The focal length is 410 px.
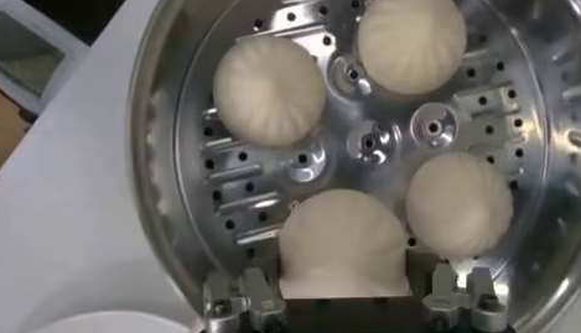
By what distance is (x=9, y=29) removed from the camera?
100.0 cm

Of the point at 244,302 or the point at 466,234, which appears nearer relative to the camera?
the point at 244,302

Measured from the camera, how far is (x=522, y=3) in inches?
10.62

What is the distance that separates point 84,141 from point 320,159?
11.36 inches

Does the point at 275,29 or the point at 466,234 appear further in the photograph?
the point at 275,29

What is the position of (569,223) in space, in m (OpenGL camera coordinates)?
(0.185, -0.038, -0.250)

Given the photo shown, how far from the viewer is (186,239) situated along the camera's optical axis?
0.927 ft

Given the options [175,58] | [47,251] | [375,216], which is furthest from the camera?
[47,251]

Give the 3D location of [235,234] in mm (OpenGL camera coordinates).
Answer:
(-38, -49, -300)

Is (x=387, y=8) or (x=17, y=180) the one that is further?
(x=17, y=180)

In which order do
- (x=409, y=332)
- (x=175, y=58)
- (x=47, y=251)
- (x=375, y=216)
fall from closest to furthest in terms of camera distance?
(x=409, y=332) → (x=375, y=216) → (x=175, y=58) → (x=47, y=251)

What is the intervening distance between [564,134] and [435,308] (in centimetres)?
20.2

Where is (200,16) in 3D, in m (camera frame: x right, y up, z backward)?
(-0.058, 0.098, -0.277)

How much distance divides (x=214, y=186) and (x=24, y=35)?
979 mm

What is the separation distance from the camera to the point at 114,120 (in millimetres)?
456

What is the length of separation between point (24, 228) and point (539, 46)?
1.678 feet

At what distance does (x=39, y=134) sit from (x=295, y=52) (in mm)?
327

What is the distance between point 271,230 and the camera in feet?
0.98

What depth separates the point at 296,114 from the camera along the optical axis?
0.872ft

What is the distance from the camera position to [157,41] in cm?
24.4

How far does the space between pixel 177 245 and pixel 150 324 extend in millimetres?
203

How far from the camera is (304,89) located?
0.27m

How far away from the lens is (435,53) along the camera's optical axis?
0.817 ft
